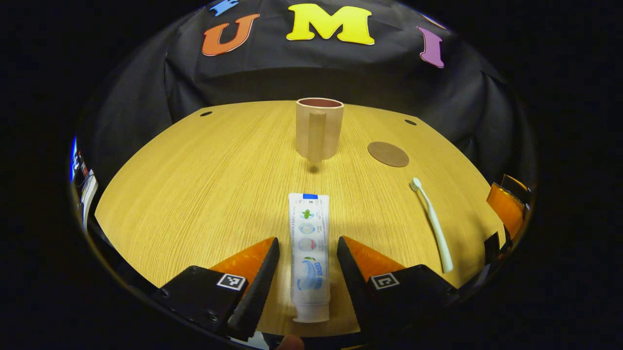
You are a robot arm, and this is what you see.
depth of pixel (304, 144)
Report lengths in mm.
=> about 240 mm
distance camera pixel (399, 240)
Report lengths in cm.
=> about 14.8 cm
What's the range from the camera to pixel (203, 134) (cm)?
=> about 32.5 cm
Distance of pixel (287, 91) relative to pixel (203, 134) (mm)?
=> about 399 mm
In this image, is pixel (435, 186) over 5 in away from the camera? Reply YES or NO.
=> YES
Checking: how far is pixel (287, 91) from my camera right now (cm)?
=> about 54.4 cm
